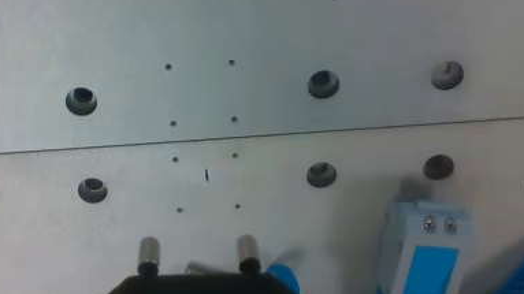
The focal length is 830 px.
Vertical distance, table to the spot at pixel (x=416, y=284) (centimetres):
4.2
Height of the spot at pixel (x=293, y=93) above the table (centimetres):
0.0
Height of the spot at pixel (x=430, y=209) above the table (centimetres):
2.5
